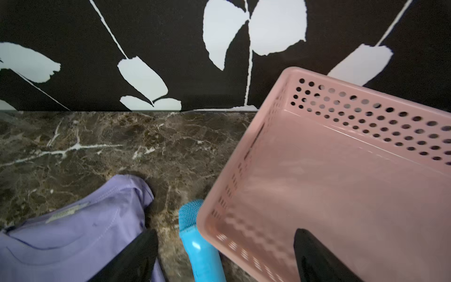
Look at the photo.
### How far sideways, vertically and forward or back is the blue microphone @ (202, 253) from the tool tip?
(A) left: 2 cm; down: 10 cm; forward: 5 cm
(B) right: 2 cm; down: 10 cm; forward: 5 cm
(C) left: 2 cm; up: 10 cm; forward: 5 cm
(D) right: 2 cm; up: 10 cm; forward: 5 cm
(A) left: 2 cm; down: 10 cm; forward: 5 cm

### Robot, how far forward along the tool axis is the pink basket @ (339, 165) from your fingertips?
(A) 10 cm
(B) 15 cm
(B) 15 cm

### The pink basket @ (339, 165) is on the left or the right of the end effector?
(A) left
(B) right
(B) right

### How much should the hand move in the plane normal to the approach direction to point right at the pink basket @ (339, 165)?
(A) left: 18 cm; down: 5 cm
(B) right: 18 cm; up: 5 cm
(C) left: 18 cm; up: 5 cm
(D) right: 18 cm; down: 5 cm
(D) right: 18 cm; down: 5 cm

